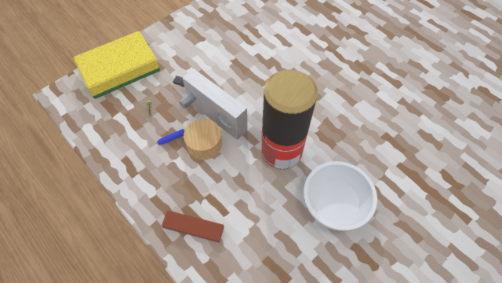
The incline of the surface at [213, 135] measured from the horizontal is 0°.
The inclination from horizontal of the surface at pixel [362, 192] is 56°.
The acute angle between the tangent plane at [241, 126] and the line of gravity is 0°.
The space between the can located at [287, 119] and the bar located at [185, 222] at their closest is 0.094 metres.
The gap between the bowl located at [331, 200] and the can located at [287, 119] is 0.024 metres.
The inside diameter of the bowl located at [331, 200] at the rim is 0.074 metres.
